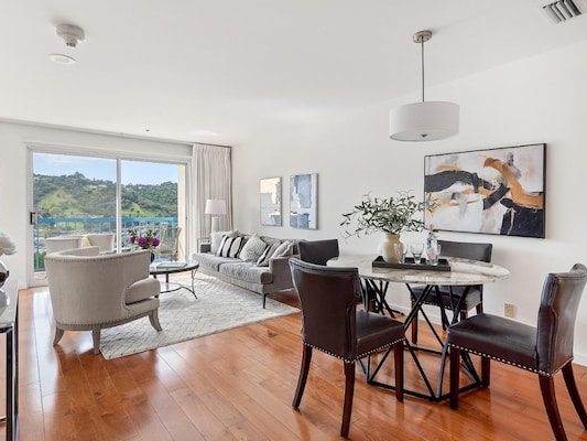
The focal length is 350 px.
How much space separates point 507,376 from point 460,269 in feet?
3.24

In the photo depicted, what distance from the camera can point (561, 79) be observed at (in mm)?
2996

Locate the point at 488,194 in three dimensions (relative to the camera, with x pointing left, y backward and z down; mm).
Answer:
(-1831, -3413, -244)

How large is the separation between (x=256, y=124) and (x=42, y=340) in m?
3.85

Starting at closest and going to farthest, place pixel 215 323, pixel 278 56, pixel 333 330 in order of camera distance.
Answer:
pixel 333 330
pixel 278 56
pixel 215 323

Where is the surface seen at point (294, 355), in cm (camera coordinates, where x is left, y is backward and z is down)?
(0, -300, 115)

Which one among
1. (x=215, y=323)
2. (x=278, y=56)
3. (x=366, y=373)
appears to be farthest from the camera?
(x=215, y=323)

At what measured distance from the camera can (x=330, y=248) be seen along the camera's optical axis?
12.5 ft

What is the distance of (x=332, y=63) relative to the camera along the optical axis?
3.21 metres

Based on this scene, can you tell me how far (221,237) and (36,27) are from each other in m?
4.14

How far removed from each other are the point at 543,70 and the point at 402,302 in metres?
2.65

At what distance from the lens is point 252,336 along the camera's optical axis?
341 cm

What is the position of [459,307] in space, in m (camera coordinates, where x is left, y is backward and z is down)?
(-1.18, -2.56, 0.62)

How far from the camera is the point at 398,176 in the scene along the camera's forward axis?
13.7 ft

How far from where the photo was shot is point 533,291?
10.4 ft

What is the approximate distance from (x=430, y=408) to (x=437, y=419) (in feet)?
0.37

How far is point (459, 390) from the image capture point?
241 cm

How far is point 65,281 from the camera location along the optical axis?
112 inches

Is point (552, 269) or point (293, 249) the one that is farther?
point (293, 249)

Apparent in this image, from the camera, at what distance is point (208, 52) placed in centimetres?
291

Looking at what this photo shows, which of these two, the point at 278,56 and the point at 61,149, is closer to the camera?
the point at 278,56

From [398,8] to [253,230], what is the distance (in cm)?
484

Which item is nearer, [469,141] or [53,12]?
[53,12]
